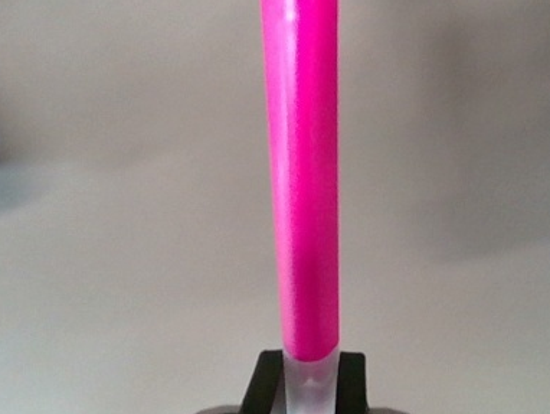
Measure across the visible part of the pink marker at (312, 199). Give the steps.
Physical size: about 1.5 cm
Endpoints: (272, 199), (337, 199)
Size in the image = 337 - 272 = 65 px
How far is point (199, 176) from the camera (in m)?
0.24
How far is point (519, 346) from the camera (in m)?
0.25
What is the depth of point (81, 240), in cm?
29.6
